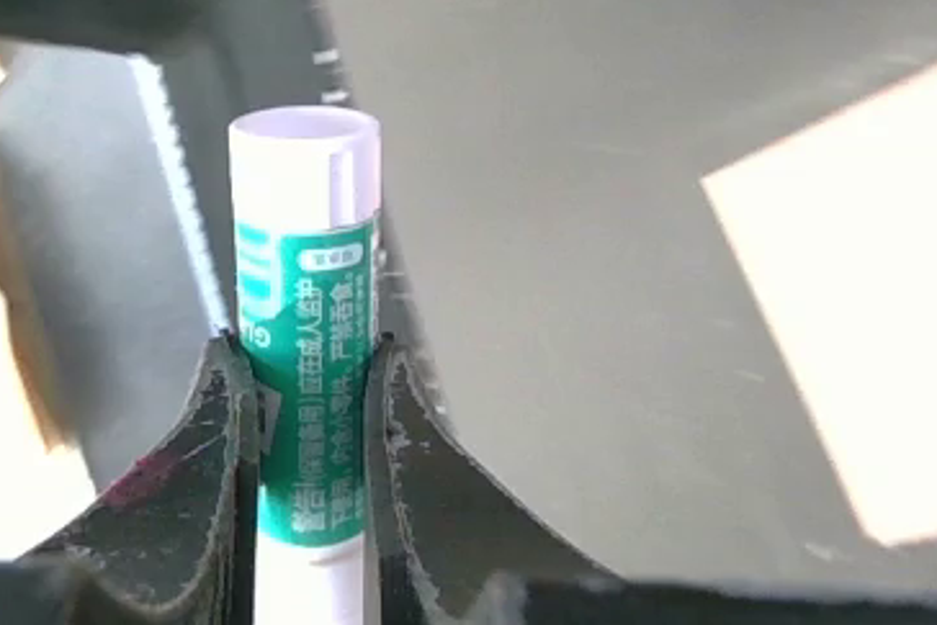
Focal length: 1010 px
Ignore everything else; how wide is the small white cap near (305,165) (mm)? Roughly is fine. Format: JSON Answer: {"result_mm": 19}
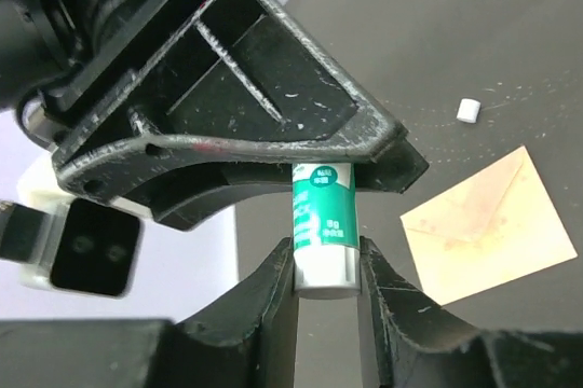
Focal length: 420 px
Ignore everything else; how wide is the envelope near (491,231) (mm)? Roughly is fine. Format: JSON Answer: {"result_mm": 110}
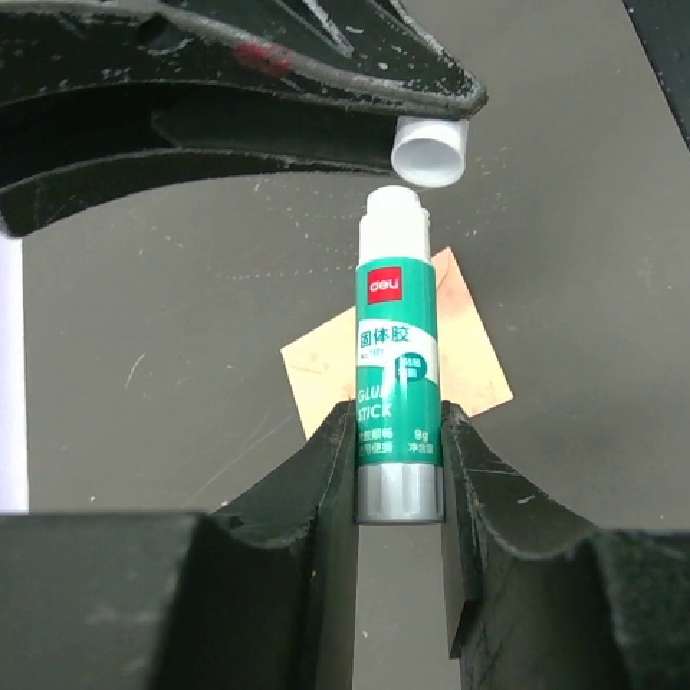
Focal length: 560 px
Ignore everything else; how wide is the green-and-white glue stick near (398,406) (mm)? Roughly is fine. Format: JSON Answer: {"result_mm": 18}
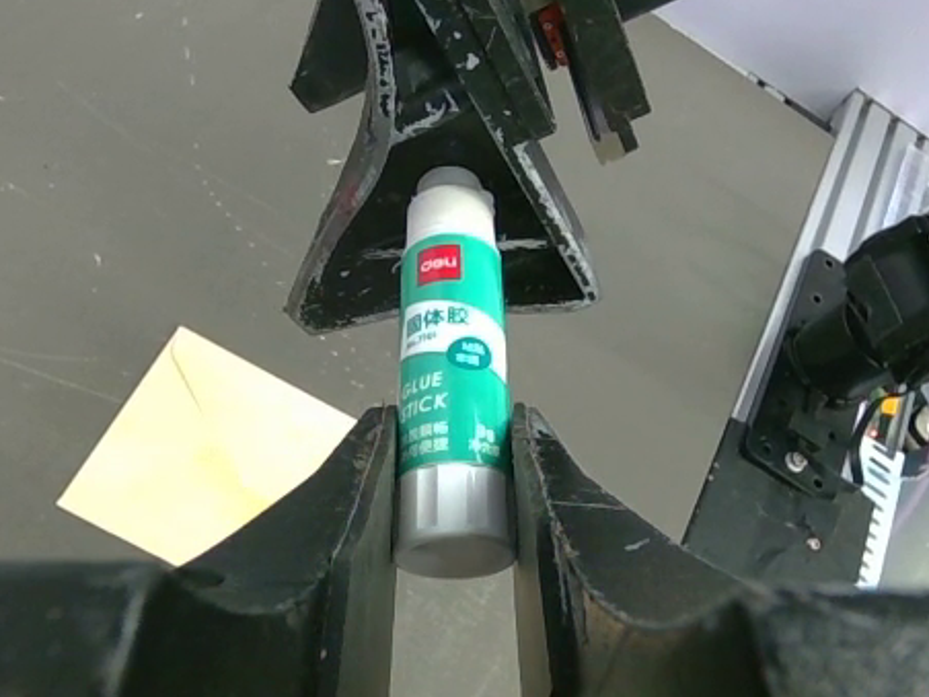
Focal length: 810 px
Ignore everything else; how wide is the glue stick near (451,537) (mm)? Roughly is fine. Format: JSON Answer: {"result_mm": 19}
